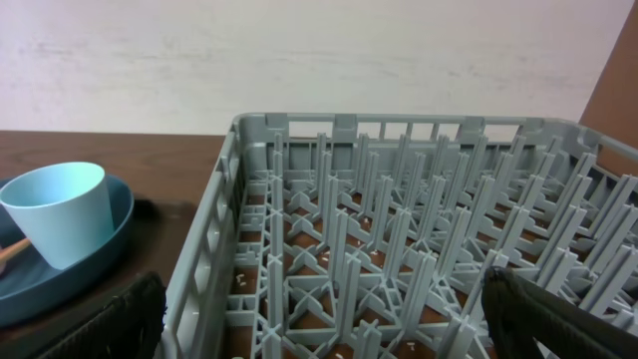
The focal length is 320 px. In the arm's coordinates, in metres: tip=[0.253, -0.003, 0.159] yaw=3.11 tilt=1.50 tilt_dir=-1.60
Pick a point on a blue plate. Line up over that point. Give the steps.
Blue plate: pixel (38, 285)
Going straight down, the gripper lands: below the image
Gap right in the image ≈ -0.203 m
Gap up in the image ≈ 0.101 m
Image right, in the arm's axes = (cos(yaw), sin(yaw)) = (cos(3.11), sin(3.11)) = (-1.000, 0.032)
Image up, in the arm's axes = (-sin(yaw), cos(yaw)) = (-0.032, -1.000)
Move = gap right × image right + gap up × image up = -0.203 × (-1.000, 0.032) + 0.101 × (-0.032, -1.000) = (0.200, -0.107) m
Goal = tip + move = (0.253, -0.003) + (0.200, -0.107) = (0.453, -0.110) m
Distance to move = √(0.200² + (-0.107)²) = 0.227 m
Already lined up (within 0.02 m)? 0.227 ≥ 0.02, so no
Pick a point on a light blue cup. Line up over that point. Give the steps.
Light blue cup: pixel (61, 205)
Going straight down, the gripper lands: below the image
Gap right in the image ≈ -0.208 m
Gap up in the image ≈ 0.149 m
Image right, in the arm's axes = (cos(yaw), sin(yaw)) = (cos(3.11), sin(3.11)) = (-1.000, 0.032)
Image up, in the arm's axes = (-sin(yaw), cos(yaw)) = (-0.032, -1.000)
Move = gap right × image right + gap up × image up = -0.208 × (-1.000, 0.032) + 0.149 × (-0.032, -1.000) = (0.203, -0.156) m
Goal = tip + move = (0.253, -0.003) + (0.203, -0.156) = (0.456, -0.159) m
Distance to move = √(0.203² + (-0.156)²) = 0.256 m
Already lined up (within 0.02 m)? 0.256 ≥ 0.02, so no
